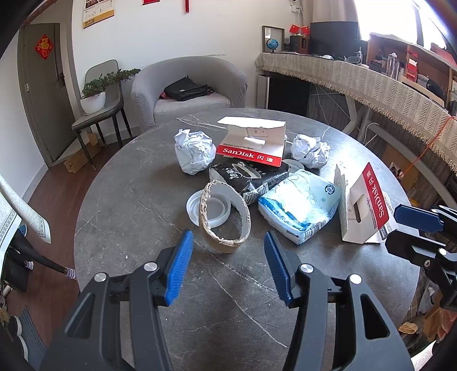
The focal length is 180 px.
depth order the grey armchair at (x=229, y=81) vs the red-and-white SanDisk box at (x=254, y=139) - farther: The grey armchair
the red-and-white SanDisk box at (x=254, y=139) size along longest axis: 0.075 m
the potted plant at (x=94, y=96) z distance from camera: 0.847 m
